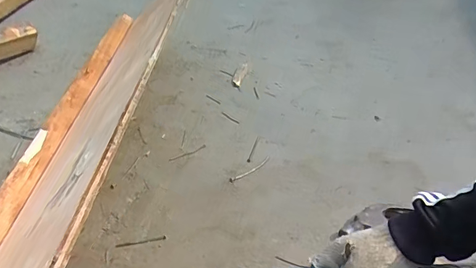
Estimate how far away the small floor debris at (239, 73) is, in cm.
94.0
